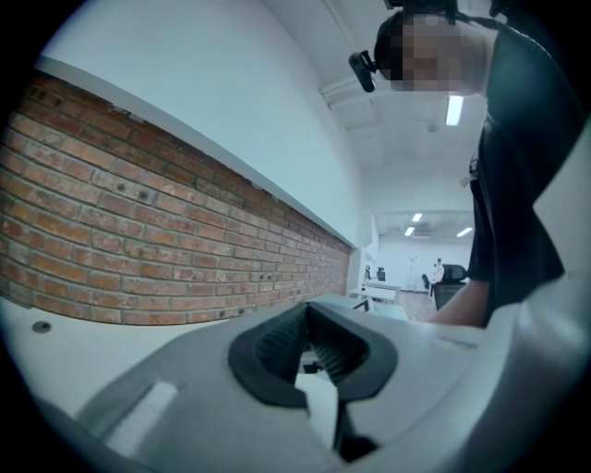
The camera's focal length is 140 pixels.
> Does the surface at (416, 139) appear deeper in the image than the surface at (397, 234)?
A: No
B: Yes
A
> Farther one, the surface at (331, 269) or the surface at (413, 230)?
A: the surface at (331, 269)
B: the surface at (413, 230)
B
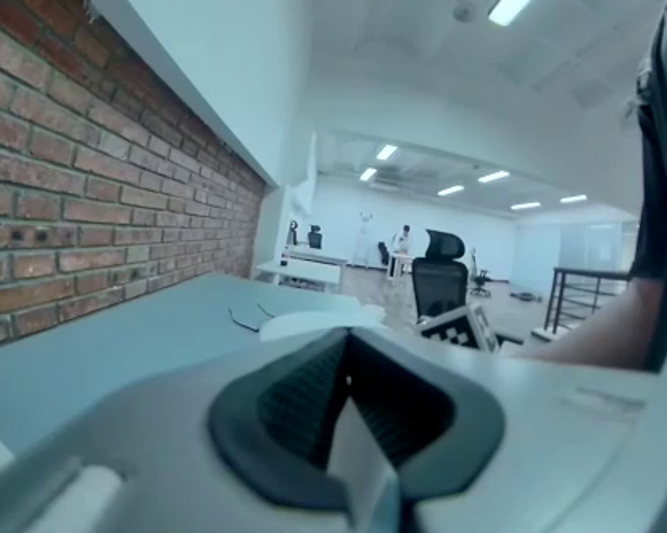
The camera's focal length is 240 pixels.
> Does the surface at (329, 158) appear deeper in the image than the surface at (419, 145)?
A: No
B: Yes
B
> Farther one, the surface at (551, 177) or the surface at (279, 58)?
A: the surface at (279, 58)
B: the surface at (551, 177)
B
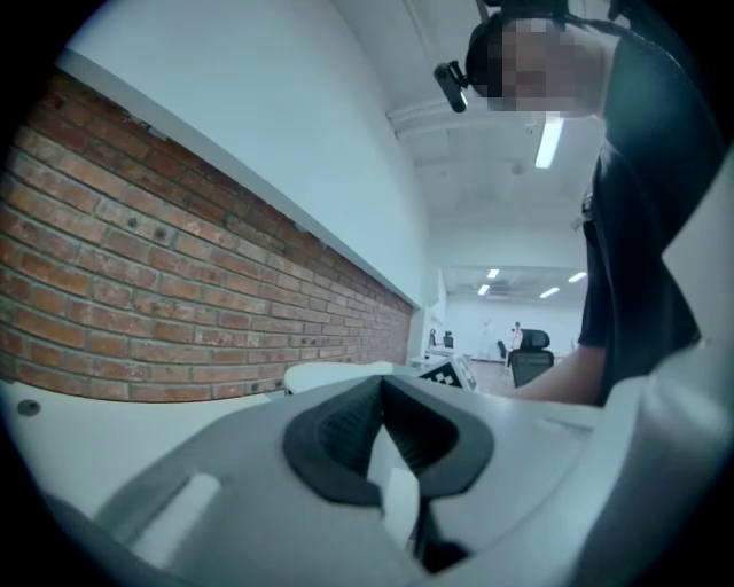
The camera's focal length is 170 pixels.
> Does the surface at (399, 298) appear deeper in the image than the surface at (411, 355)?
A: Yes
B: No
B
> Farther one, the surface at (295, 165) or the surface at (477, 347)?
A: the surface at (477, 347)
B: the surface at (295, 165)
A
